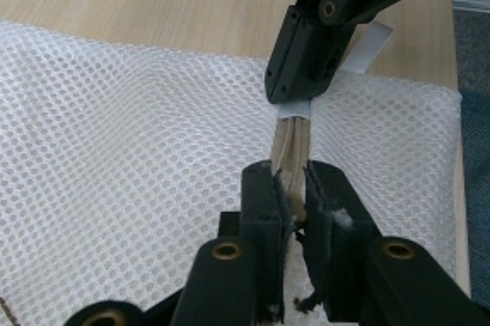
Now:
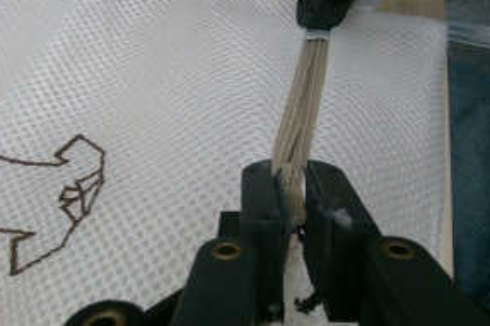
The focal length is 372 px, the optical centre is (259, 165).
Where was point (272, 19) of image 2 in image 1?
[235, 94]
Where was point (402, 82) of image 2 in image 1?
[404, 185]
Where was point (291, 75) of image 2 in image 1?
hidden
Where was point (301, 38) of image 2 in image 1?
[273, 119]
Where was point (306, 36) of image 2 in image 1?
[280, 114]
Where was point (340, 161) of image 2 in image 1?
hidden
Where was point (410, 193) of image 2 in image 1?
out of view
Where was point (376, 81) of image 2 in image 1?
[371, 183]
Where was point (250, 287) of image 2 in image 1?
on the gripper
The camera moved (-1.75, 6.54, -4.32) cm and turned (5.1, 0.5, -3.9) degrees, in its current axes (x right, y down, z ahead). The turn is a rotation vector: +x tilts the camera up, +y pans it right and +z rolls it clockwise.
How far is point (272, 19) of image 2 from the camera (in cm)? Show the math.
Same point in image 1: (235, 94)
Lens distortion: small
With the camera's turn undone = (235, 94) rotated by (-5.1, -0.5, 3.9) degrees = (236, 126)
Parallax in y = 126 − 19 = 107 px
Pixels from centre = 126 − 165 = -39 px
Depth = (focal length × move down − pixels from centre × move ahead) ÷ parallax = (372 × 6.54 − (-39) × (-4.32)) ÷ 107 = (2432.88 − 168.48) ÷ 107 = 2264.4 ÷ 107 = 21.2 cm
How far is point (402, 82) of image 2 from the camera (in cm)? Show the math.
Same point in image 1: (404, 185)
Lens distortion: small
With the camera's turn undone = (404, 185) rotated by (-5.1, -0.5, 3.9) degrees = (399, 228)
Parallax in y = 228 − 82 = 146 px
Pixels from centre = 228 − 165 = 63 px
Depth = (focal length × move down − pixels from centre × move ahead) ÷ parallax = (372 × 6.54 − 63 × (-4.32)) ÷ 146 = (2432.88 − (-272.16)) ÷ 146 = 2705.04 ÷ 146 = 18.5 cm
